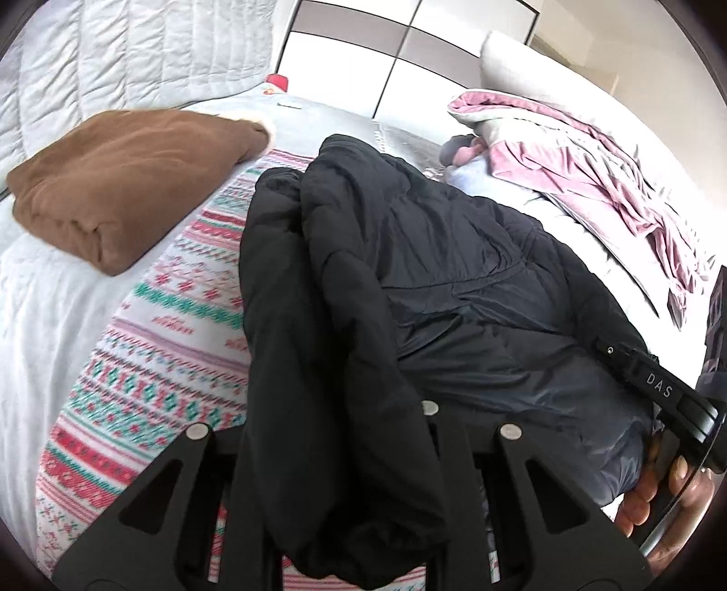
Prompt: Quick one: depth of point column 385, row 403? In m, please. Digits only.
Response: 0.071

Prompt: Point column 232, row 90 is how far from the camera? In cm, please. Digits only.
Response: 83.5

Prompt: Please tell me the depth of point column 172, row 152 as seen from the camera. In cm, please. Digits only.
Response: 26.2

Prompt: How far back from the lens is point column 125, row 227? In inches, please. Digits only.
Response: 8.1

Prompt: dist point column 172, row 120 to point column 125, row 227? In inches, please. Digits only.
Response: 8.1

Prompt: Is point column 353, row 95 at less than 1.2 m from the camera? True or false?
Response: false

